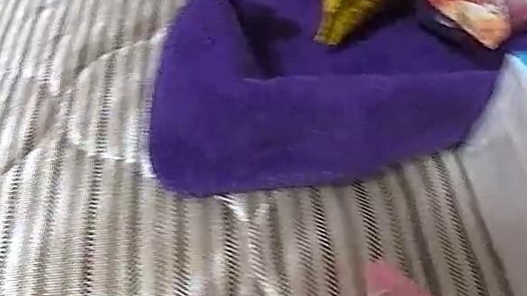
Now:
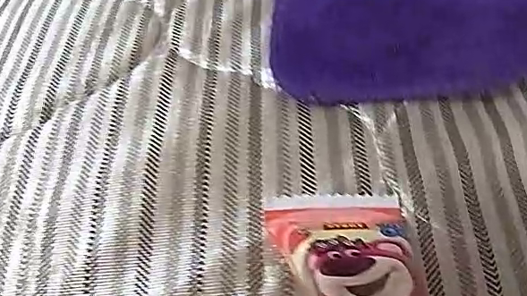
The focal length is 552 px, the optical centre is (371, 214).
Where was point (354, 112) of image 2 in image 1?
[227, 203]
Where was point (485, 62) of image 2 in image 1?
[352, 151]
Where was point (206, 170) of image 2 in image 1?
[90, 266]
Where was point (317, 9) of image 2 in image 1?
[186, 107]
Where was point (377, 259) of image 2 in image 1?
out of view
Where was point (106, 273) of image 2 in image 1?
out of view
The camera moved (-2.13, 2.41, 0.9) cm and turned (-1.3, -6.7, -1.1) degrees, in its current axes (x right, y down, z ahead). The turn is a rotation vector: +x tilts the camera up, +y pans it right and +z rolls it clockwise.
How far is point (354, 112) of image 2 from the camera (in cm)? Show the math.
Same point in image 1: (227, 203)
Lens distortion: small
Without the rotation = (227, 203) rotated by (1.3, 6.7, 1.1) degrees = (294, 189)
Parallax in y = 189 - 112 = 77 px
Pixels from centre = 189 - 214 = -25 px
Depth = (focal length * move down - pixels from centre * move ahead) / parallax = (552 * 2.41 - (-25) * 0.9) / 77 = (1330.32 - (-22.5)) / 77 = 1352.82 / 77 = 17.6 cm
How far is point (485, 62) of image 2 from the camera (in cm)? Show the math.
Same point in image 1: (352, 151)
Lens distortion: too large to triangulate
Depth: about 16.8 cm
